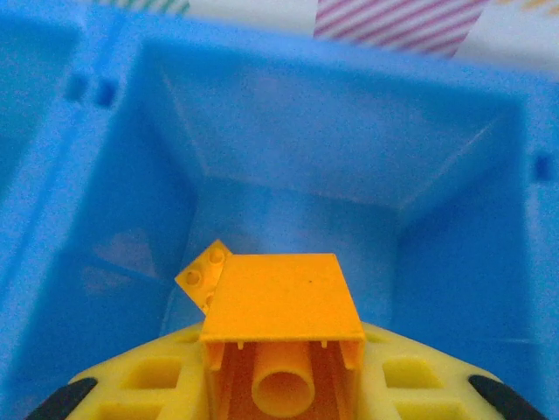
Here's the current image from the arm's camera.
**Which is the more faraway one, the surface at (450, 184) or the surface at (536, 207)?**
It's the surface at (450, 184).

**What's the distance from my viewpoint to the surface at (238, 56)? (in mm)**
Close to 117 mm.

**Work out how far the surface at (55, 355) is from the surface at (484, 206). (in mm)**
The distance is about 150 mm.

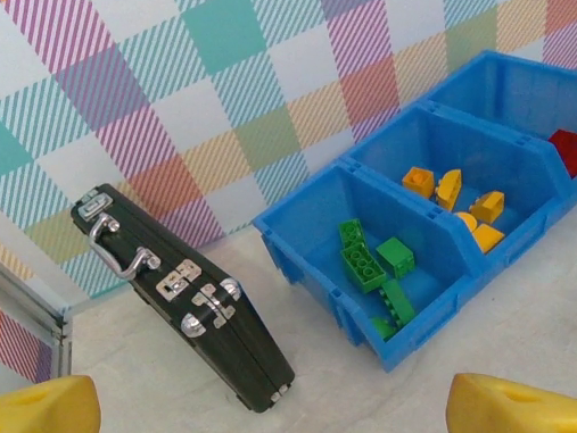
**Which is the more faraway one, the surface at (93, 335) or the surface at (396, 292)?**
It's the surface at (93, 335).

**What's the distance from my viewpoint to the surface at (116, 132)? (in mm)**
Close to 607 mm.

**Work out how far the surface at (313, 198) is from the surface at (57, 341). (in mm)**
The distance is about 502 mm.

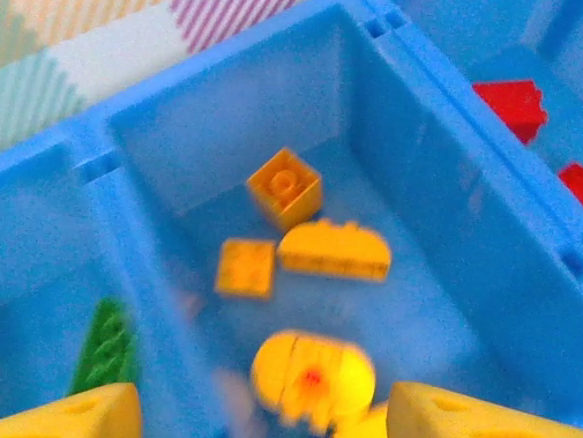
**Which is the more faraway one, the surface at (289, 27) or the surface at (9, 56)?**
It's the surface at (9, 56).

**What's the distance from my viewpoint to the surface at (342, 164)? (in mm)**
Close to 316 mm.

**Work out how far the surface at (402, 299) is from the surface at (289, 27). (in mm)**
The distance is about 166 mm.

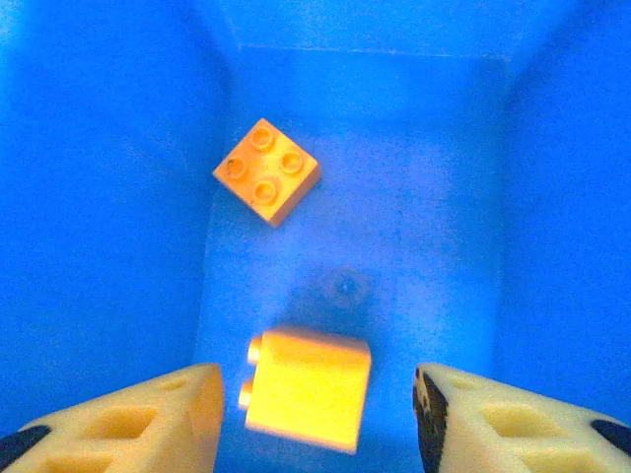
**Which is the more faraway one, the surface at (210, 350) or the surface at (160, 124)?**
It's the surface at (210, 350).

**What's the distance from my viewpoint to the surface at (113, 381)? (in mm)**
Close to 120 mm.

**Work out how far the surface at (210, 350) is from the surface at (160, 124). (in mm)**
The distance is about 95 mm.

